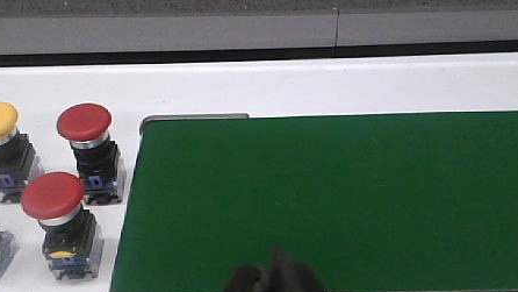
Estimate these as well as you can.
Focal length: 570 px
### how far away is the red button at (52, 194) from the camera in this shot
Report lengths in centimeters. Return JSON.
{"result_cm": 36}

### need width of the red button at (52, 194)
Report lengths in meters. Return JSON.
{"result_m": 0.04}

